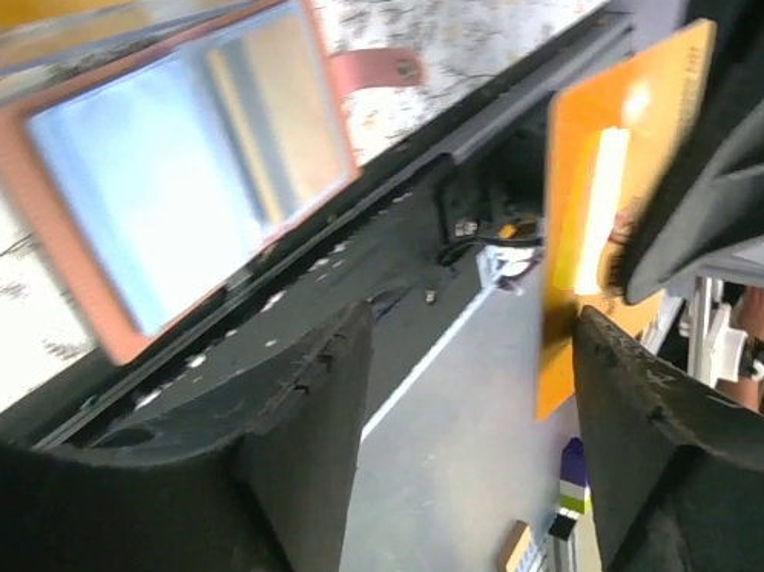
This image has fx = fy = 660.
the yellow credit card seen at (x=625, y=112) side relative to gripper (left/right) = right
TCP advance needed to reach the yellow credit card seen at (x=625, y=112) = 1.8 cm
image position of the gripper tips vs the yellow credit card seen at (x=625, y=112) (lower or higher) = lower
